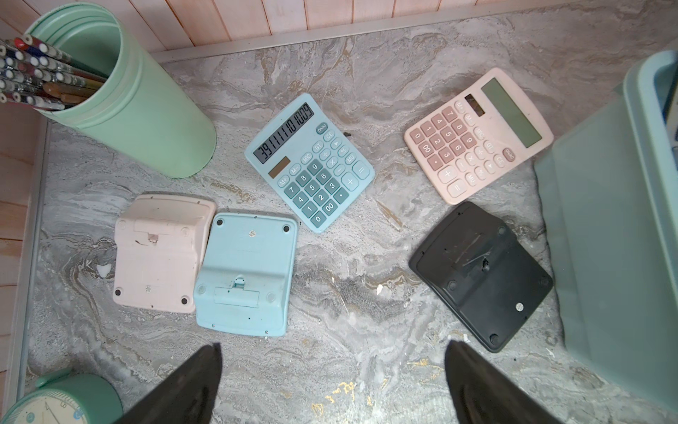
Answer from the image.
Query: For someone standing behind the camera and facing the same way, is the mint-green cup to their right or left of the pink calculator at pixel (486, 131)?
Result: left
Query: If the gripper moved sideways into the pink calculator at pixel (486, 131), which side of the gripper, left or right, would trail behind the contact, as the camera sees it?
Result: left
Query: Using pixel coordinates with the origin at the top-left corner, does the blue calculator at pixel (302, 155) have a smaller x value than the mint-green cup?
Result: no
